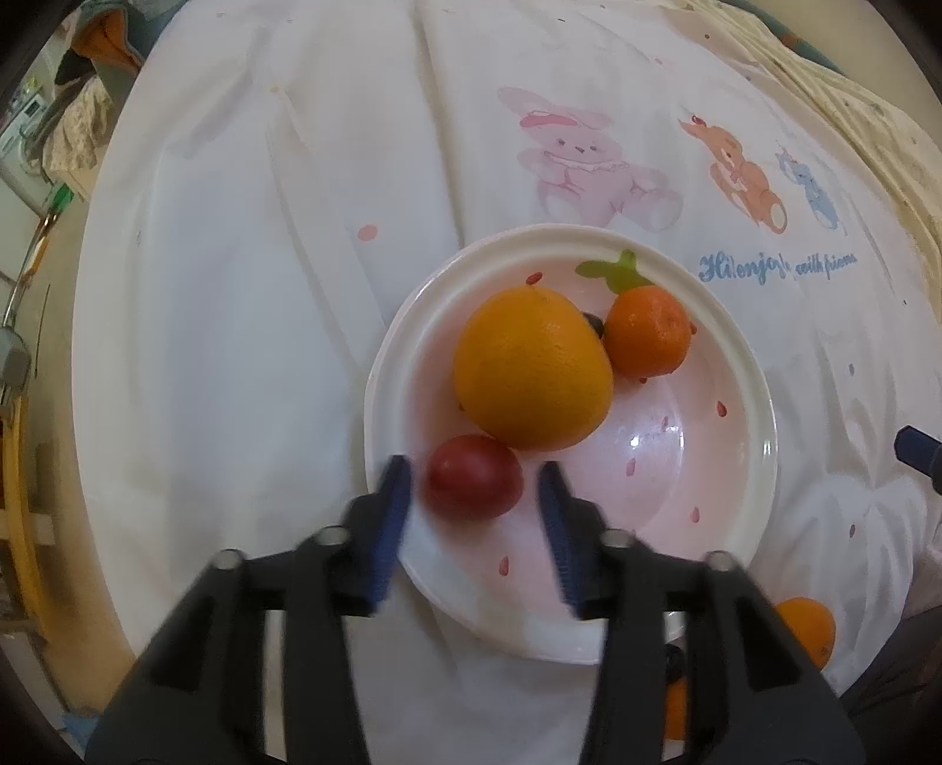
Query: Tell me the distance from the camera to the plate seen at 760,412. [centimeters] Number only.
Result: 14.8
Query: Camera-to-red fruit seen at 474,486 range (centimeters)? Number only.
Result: 12.0
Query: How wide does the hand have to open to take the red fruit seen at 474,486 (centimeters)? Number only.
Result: 3.6
